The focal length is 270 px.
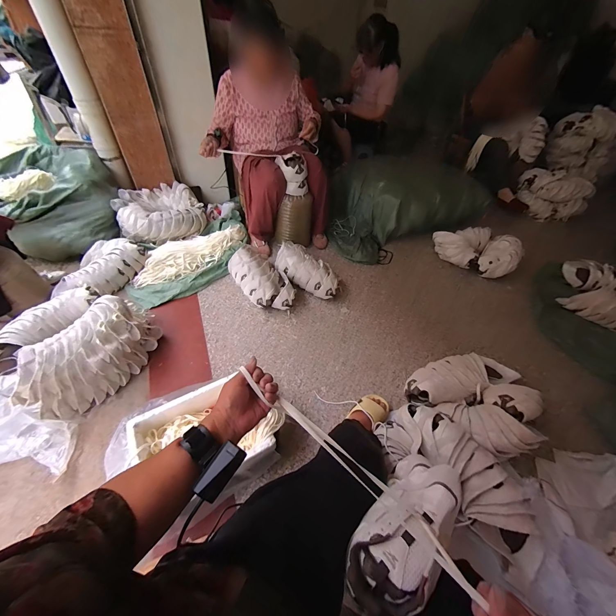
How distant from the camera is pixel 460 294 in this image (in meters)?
1.414

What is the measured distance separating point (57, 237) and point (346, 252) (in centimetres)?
153.2

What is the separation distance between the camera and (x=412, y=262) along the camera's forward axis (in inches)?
61.18

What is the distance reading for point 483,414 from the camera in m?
0.856

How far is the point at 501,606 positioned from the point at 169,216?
66.19 inches

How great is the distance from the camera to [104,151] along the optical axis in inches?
58.18

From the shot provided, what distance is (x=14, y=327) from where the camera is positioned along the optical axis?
89.8cm

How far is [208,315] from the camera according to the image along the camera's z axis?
48.03 inches

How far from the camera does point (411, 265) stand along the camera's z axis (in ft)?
5.023

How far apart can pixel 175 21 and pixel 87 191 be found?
85.5cm

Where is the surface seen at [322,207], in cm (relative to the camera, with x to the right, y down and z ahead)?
(7.6, -53.6, 146.6)

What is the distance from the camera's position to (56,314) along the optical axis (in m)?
0.976

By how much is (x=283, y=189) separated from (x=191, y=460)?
1.227 meters

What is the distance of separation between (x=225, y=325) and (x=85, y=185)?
1.018 meters

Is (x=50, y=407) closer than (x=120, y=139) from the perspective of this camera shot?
Yes

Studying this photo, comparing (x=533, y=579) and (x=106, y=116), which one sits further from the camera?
(x=106, y=116)

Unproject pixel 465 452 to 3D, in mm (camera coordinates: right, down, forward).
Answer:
(415, 381, 722)

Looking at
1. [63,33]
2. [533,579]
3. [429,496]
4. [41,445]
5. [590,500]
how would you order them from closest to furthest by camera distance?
[429,496]
[533,579]
[590,500]
[41,445]
[63,33]

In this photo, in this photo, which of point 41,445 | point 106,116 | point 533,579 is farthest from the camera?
point 106,116

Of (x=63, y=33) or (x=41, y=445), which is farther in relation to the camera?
(x=63, y=33)

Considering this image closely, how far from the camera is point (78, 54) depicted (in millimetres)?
1138

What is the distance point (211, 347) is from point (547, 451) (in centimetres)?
124.2

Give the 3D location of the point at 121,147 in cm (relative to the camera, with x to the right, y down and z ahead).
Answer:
(-99.6, -85.7, 146.0)
